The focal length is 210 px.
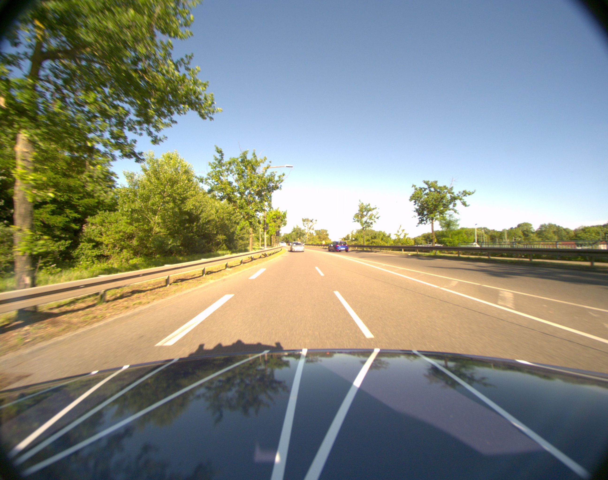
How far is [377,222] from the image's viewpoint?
2956 centimetres

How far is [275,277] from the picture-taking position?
9.93m

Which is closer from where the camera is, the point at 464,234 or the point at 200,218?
the point at 200,218

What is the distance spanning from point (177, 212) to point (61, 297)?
46.7ft

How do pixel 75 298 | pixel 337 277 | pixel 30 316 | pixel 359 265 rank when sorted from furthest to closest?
pixel 359 265
pixel 337 277
pixel 75 298
pixel 30 316

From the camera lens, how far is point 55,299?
3.85 meters

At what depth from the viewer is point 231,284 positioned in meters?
8.64

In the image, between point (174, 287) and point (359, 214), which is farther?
point (359, 214)

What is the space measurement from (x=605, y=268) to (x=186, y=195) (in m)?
23.3

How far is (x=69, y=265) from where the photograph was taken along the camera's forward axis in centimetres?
1232

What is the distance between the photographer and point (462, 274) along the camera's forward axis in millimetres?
8988

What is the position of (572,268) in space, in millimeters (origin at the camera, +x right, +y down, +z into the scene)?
(10843, 1074, 8665)

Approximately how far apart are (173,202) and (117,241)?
4736 mm

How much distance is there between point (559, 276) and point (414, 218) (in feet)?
35.2

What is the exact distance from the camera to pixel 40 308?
362 cm

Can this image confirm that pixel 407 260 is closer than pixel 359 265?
No

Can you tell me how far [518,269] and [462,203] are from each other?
883cm

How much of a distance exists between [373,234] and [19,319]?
41040 mm

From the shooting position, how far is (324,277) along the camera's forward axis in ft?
30.5

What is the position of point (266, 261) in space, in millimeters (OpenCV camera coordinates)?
(-2850, 1378, 15554)

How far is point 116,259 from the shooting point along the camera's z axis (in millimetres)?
13531

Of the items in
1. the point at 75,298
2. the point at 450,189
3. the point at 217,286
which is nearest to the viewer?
the point at 75,298

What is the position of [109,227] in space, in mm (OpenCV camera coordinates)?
(-11552, -847, 12597)
